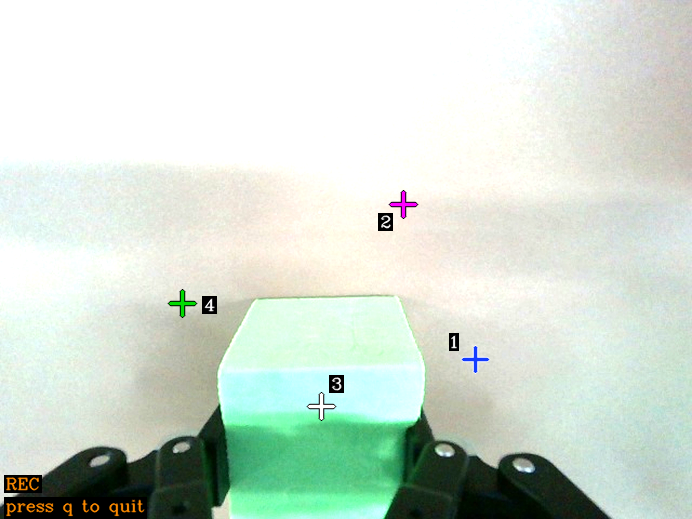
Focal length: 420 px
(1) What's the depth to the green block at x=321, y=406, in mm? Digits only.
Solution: 120
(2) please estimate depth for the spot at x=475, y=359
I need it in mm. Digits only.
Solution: 187
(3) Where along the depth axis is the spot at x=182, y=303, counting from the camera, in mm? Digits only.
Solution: 174
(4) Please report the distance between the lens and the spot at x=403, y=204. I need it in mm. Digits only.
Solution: 160
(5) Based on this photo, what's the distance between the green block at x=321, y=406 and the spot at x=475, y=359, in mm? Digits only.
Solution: 93
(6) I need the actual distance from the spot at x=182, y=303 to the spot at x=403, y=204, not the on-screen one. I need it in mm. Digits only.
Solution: 99
